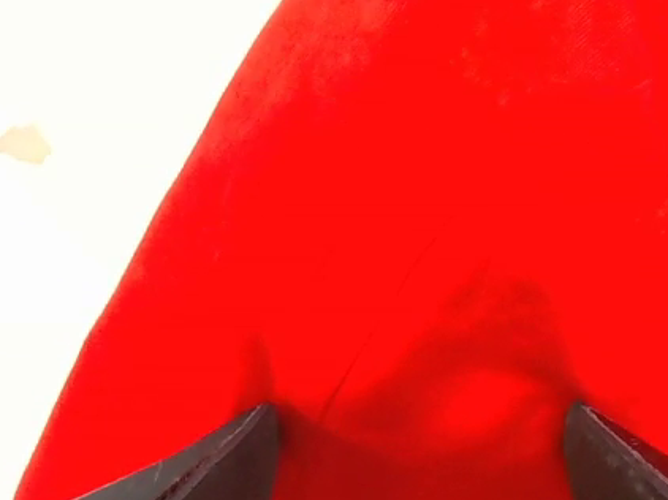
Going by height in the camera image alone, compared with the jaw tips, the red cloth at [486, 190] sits higher.
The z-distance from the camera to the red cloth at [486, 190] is 0.14 metres.
